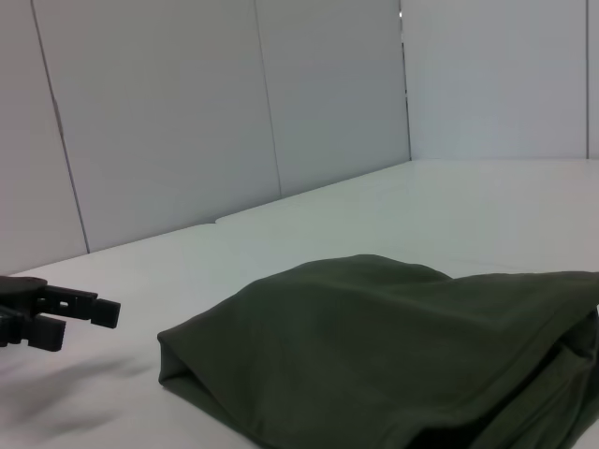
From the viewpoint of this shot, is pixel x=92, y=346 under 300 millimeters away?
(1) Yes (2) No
2
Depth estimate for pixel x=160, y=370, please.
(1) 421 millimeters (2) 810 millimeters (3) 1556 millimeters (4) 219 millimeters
1
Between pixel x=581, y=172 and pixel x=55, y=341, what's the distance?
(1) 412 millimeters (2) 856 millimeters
2
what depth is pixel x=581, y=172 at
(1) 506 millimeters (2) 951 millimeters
2
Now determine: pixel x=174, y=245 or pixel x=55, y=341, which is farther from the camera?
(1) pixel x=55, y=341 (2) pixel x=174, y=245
2
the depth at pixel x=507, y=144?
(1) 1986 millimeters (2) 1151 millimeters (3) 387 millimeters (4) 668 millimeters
2
